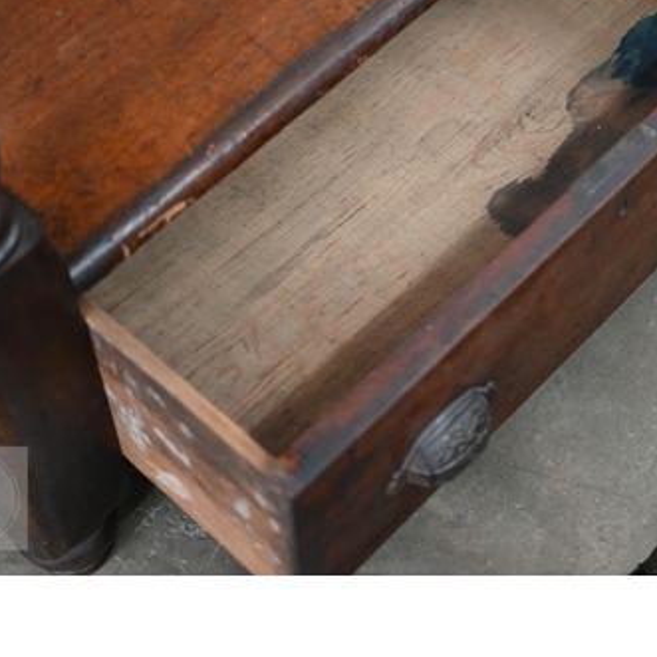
Q1. How far is the decorative carved medallion at pixel (x=449, y=441) from me, looking through this camera? A rough figure will do. Say it as you would aloud.
A1. five feet

